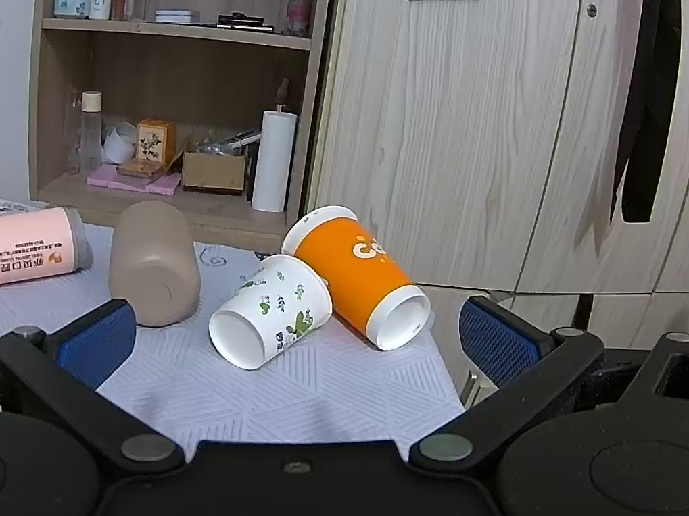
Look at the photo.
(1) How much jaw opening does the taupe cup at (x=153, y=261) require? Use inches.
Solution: It's about 2.8 inches across.
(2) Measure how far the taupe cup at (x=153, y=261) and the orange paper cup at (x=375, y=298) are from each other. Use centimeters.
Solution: Approximately 17.9 centimeters.
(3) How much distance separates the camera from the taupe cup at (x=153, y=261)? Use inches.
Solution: It's roughly 14.6 inches from the lens.
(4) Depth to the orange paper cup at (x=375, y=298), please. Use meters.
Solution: The depth is 0.400 meters.
